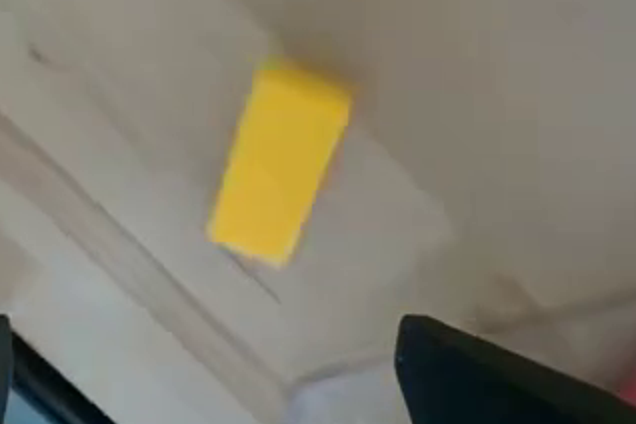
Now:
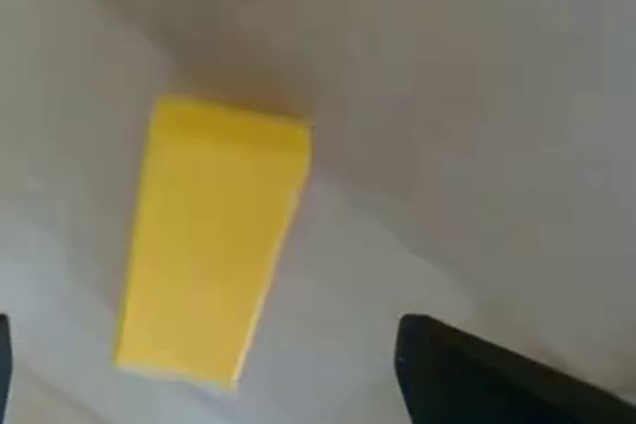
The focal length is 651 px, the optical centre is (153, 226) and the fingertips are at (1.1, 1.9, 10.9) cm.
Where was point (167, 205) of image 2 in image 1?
[256, 132]
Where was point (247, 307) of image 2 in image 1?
[298, 209]
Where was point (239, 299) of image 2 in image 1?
[293, 202]
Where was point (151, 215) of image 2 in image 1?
[245, 137]
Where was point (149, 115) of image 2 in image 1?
[253, 66]
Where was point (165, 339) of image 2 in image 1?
[241, 225]
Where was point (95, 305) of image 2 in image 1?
[199, 198]
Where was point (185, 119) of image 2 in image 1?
[276, 74]
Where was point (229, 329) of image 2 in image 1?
[284, 222]
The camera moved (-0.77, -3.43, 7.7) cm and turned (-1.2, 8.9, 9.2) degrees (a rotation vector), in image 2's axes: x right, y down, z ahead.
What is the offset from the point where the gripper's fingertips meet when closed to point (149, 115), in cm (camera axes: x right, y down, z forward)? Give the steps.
Same point in image 1: (253, 66)
Lens distortion: small
Without the rotation = (253, 66) rotated by (1.2, -8.9, -9.2) degrees = (124, 47)
Shift in y = 47 − 115 = -68 px
Pixels from centre = 47 − 226 = -179 px
Depth = (focal length × move down − pixels from centre × move ahead) ÷ shift = (651 × (-3.43) − (-179) × 7.7) ÷ (-68) = (-2232.93 − (-1378.3)) ÷ (-68) = -854.63 ÷ (-68) = 12.6 cm
Right of the camera = (x − centre x) × depth ÷ focal length = (149 − 153) × 12.6 ÷ 651 = -0.1 cm
Down from the camera = (y − centre y) × depth ÷ focal length = (115 − 226) × 12.6 ÷ 651 = -2.1 cm
From the fingertips = (right, down, depth) − fingertips = (-0.1, -2.1, 12.6) − (1.1, 1.9, 10.9) = (-1.2, -4.0, 1.7) cm
Is that point where the fingertips would close? no
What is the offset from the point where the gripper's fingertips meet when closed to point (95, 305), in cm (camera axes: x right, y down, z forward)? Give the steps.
Same point in image 1: (199, 198)
Lens distortion: small
Without the rotation = (199, 198) rotated by (1.2, -8.9, -9.2) degrees = (92, 185)
Shift in y = 185 − 305 = -120 px
Pixels from centre = 185 − 226 = -41 px
Depth = (focal length × move down − pixels from centre × move ahead) ÷ shift = (651 × (-3.43) − (-41) × 7.7) ÷ (-120) = (-2232.93 − (-315.7)) ÷ (-120) = -1917.23 ÷ (-120) = 16.0 cm
Right of the camera = (x − centre x) × depth ÷ focal length = (95 − 153) × 16.0 ÷ 651 = -1.4 cm
Down from the camera = (y − centre y) × depth ÷ focal length = (305 − 226) × 16.0 ÷ 651 = 1.9 cm
From the fingertips = (right, down, depth) − fingertips = (-1.4, 1.9, 16.0) − (1.1, 1.9, 10.9) = (-2.5, 0.0, 5.1) cm
Is that point where the fingertips would close? no
